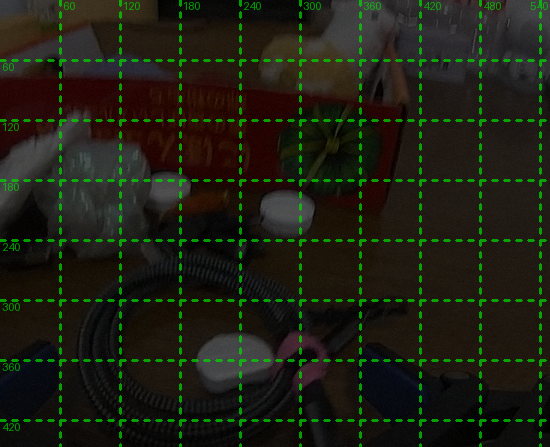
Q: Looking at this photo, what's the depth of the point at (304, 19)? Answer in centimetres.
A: 61.9
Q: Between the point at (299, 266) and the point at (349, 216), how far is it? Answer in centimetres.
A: 5.9
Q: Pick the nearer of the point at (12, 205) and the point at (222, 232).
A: point at (12, 205)
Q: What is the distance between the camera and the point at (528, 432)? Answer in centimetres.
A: 6.7
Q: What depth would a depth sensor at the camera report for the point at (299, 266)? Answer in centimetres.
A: 23.3
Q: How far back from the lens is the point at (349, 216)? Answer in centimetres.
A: 27.5
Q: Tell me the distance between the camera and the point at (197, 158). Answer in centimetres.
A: 27.7
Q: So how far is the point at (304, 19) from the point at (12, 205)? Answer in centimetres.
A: 54.5
